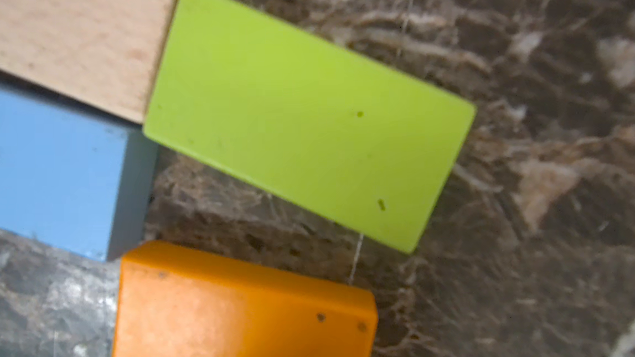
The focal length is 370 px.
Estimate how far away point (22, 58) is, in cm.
7.7
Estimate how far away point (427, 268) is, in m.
0.090
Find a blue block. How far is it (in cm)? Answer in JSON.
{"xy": [21, 161], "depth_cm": 8.0}
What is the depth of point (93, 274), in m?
0.100
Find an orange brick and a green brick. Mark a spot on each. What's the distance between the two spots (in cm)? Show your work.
Orange brick: at (247, 336), depth ≈ 8.2 cm
Green brick: at (269, 103), depth ≈ 7.3 cm
Offset across the image ≈ 4.6 cm
Depth offset = 8.2 - 7.3 = 0.9 cm
Total distance = √(offset across the image² + depth offset²) = √(4.6² + 0.9²) = 4.7 cm
